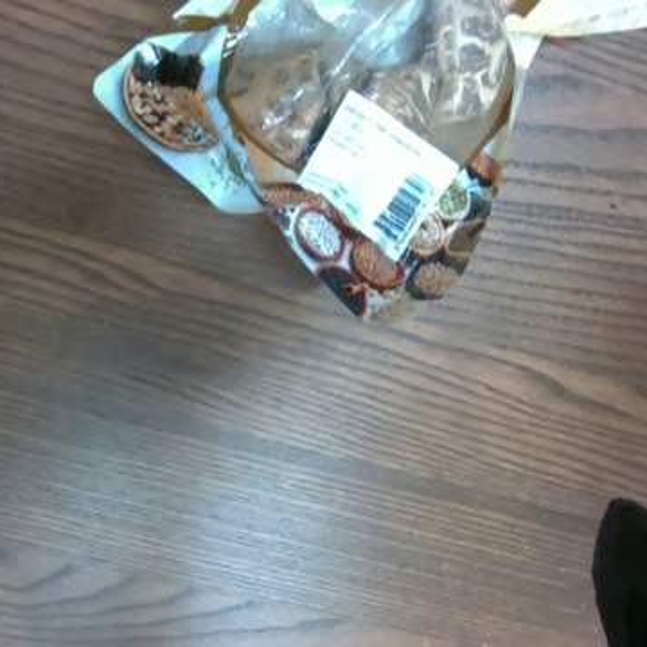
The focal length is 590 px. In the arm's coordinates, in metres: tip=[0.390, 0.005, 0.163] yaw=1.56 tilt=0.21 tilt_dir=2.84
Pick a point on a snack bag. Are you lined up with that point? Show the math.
Snack bag: pixel (322, 106)
Going straight down, the gripper lands at: (253, 304)
Offset right in the picture: about 0.021 m
Offset up in the picture: about 0.078 m
Picture right, in the arm's axes = (cos(yaw), sin(yaw)) = (cos(1.56), sin(1.56)) = (0.011, 1.000)
Picture up, in the arm's axes = (-sin(yaw), cos(yaw)) = (-1.000, 0.011)
Move = offset right * picture right + offset up * picture up = 0.021 * (0.011, 1.000) + 0.078 * (-1.000, 0.011) = (-0.078, 0.022) m
Target = tip + move = (0.390, 0.005) + (-0.078, 0.022) = (0.312, 0.027) m
Length of the move = sqrt((-0.078)^2 + 0.022^2) = 0.081 m
Lined up (within 0.02 m)? 0.081 >= 0.02, so no
